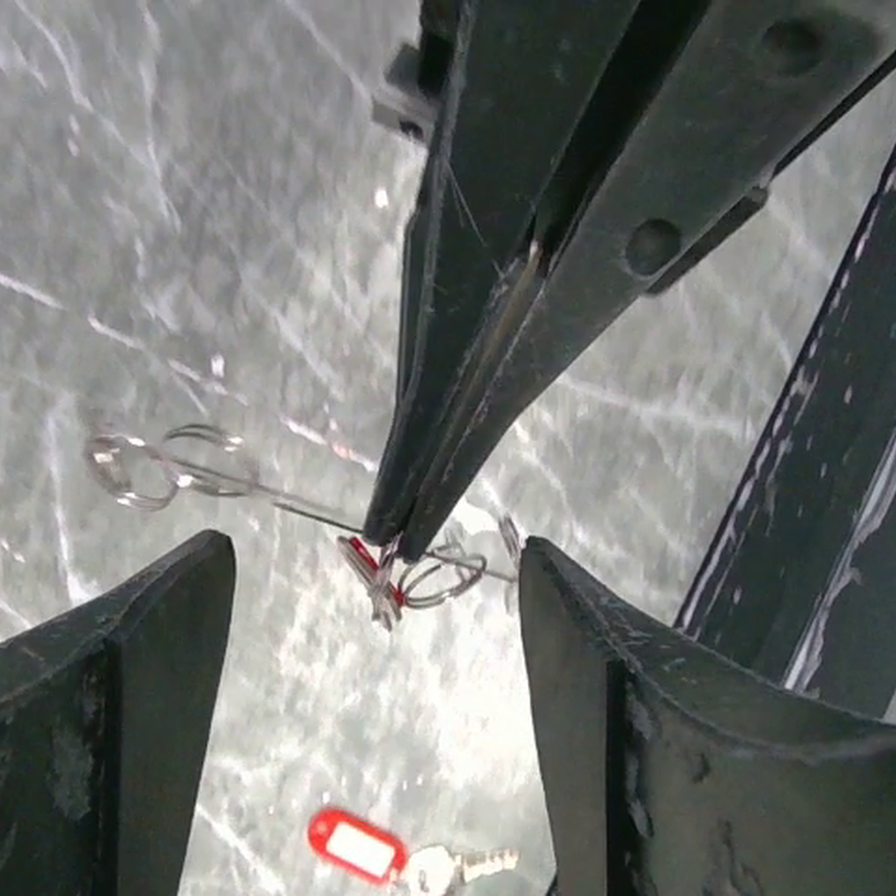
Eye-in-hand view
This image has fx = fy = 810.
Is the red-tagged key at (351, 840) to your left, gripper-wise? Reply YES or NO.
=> YES
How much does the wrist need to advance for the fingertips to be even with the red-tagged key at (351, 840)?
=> 1.5 centimeters
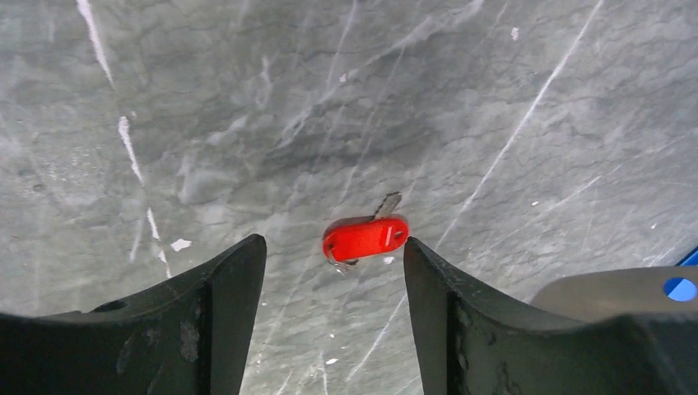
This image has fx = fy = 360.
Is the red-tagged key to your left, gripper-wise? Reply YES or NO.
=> NO
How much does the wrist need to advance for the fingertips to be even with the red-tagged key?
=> 2.3 centimeters
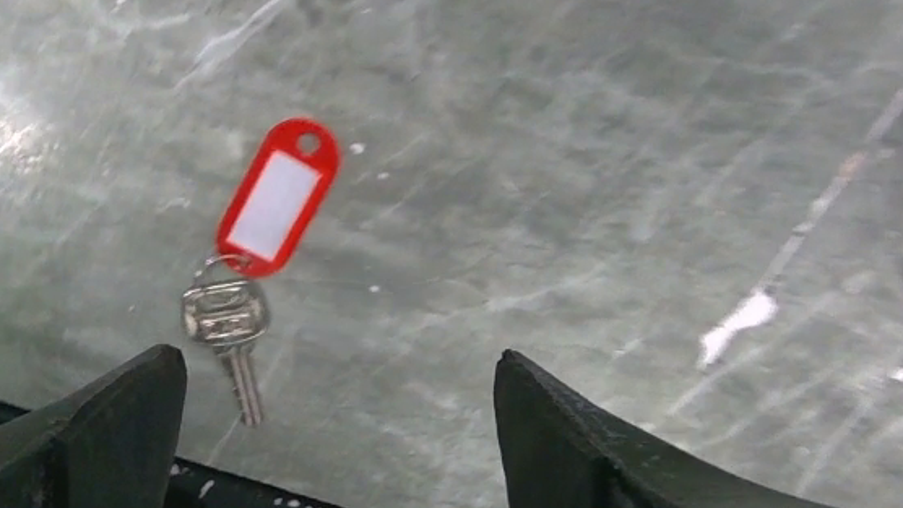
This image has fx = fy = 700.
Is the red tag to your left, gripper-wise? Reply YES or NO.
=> YES
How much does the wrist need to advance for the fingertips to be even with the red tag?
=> 6.6 centimeters
